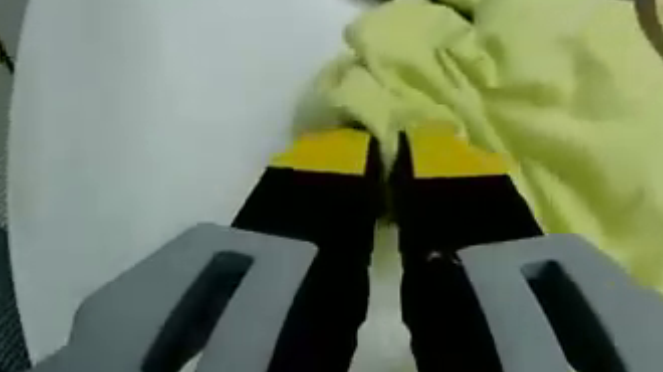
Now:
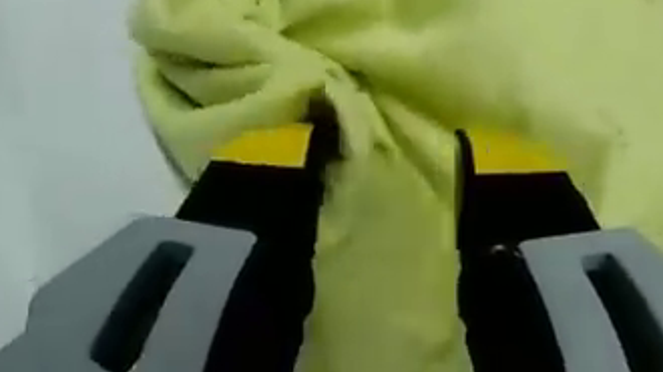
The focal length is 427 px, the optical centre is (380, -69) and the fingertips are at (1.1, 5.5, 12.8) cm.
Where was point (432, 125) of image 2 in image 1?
[567, 192]
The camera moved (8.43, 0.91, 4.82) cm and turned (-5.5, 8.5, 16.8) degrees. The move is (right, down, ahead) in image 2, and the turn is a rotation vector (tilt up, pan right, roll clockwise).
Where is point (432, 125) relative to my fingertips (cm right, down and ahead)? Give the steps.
In image 1: (567, 192)
Lens distortion: too large to triangulate
Depth by eye ≈ 13.3 cm
Right of the camera ≈ 1.8 cm
Down from the camera ≈ 6.6 cm
From the fingertips = (right, down, depth) − fingertips = (1.8, 6.6, 13.3) − (1.1, 5.5, 12.8) = (0.7, 1.1, 0.5) cm
Would closing now pinch that exact spot? maybe
